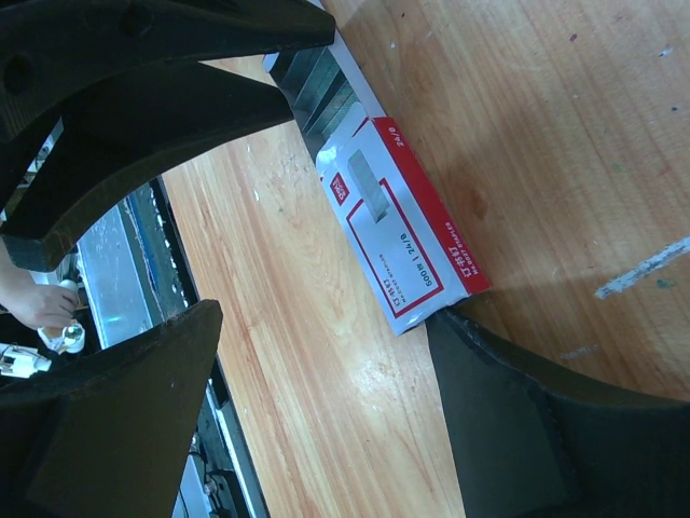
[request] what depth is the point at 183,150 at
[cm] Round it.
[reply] 15 cm.
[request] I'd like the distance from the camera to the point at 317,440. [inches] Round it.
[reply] 9 in.
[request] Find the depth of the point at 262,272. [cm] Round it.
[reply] 25 cm.
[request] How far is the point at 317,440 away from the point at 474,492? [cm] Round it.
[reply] 15 cm.
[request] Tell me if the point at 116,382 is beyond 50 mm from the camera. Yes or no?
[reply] Yes.
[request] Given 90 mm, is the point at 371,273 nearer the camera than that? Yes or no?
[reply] No.
